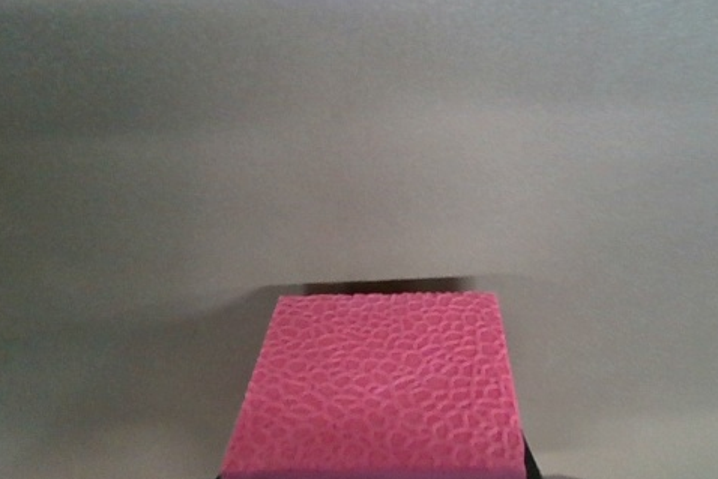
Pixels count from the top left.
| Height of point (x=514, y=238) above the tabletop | 0.00 metres |
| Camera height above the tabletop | 0.15 metres |
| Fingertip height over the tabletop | 0.03 metres |
